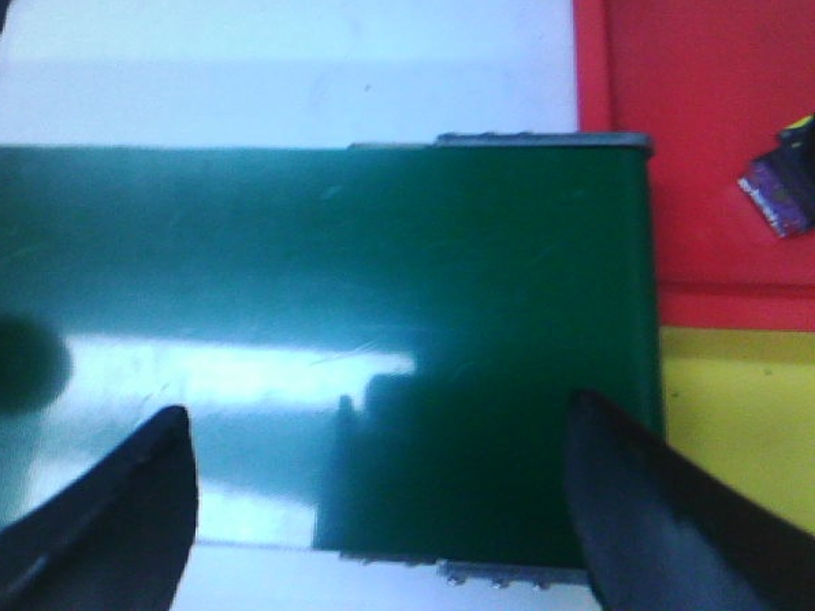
the red tray located at (x=706, y=119) alignment move from the gripper axis - right 15 cm, up 2 cm
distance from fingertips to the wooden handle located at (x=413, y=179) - not in this picture
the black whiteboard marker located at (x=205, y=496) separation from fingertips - no black whiteboard marker in view
